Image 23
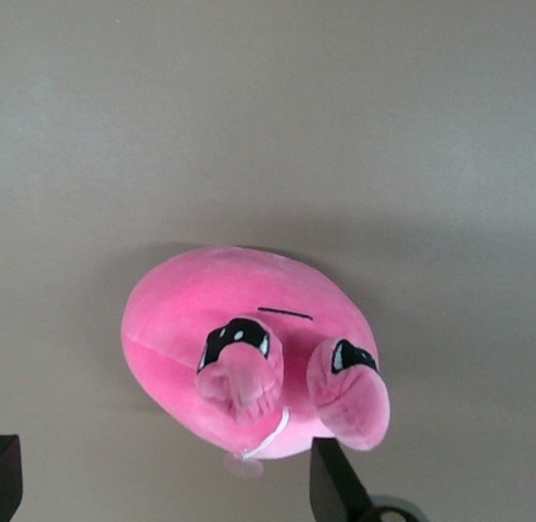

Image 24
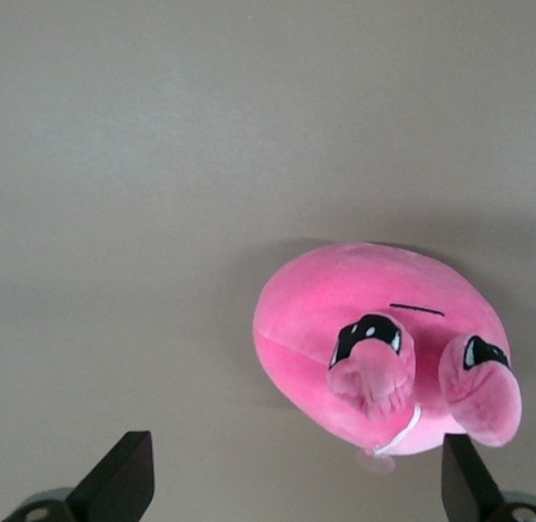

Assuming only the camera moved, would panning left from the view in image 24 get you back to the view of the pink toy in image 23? No.
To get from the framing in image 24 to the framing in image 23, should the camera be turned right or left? Right.
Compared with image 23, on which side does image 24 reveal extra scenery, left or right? Left.
